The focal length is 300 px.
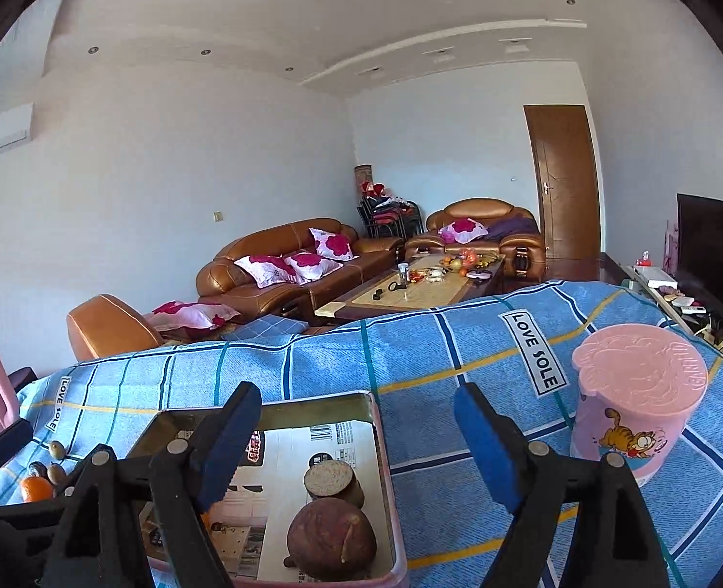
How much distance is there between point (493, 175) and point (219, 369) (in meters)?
4.091

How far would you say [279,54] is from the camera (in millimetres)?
2418

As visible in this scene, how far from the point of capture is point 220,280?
2.191 m

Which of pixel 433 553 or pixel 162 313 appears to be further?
pixel 162 313

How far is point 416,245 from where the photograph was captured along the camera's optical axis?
10.862 ft

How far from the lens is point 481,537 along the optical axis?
0.391 ft

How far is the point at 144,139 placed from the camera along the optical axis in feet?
5.743

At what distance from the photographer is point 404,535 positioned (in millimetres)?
135

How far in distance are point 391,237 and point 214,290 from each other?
220.3cm

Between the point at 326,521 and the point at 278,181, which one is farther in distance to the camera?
the point at 278,181

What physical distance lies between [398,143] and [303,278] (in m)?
2.815

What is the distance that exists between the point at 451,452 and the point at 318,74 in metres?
4.266

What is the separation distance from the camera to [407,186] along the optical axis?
409.8 centimetres

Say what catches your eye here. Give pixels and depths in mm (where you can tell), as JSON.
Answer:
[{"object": "pink lidded cup", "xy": [637, 398]}, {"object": "brown fruit", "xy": [331, 538], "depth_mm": 101}]

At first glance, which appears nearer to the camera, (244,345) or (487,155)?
(244,345)

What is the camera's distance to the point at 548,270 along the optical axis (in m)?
2.999

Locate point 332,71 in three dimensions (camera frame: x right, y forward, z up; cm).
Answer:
(-36.4, 305.8, 289.6)

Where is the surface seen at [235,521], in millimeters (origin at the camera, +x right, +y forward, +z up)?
(-87, 148, -158)
